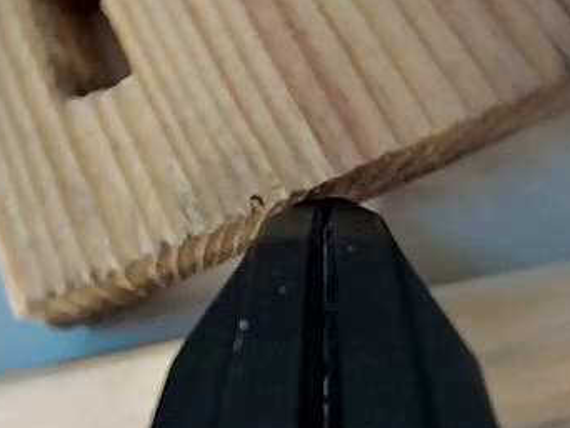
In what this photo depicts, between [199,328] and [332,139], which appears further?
[332,139]

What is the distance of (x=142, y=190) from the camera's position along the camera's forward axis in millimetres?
95

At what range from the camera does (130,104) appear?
0.100m

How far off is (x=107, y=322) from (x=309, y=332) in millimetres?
63

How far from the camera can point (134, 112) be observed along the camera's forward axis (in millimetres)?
99

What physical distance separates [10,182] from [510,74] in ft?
0.316

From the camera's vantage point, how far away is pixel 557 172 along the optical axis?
0.100 m

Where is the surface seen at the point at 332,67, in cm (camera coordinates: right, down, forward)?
(0.9, -2.8, 9.4)

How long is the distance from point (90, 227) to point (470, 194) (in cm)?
7.4

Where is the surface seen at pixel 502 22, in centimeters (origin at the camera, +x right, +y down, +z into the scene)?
(4.2, -3.7, 9.2)

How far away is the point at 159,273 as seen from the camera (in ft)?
0.337

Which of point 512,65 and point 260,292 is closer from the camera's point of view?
point 260,292

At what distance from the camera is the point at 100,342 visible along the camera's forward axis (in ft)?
0.363

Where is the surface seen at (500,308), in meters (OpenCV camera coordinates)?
(0.037, 0.016, 0.085)

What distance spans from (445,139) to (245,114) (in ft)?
0.126

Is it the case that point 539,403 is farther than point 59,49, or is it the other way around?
point 59,49

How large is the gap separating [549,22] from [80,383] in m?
0.108

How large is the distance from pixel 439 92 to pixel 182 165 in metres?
0.049

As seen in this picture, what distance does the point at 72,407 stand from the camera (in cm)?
9.3

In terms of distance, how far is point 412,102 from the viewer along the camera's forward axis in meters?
0.091

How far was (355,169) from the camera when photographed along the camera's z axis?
0.090m
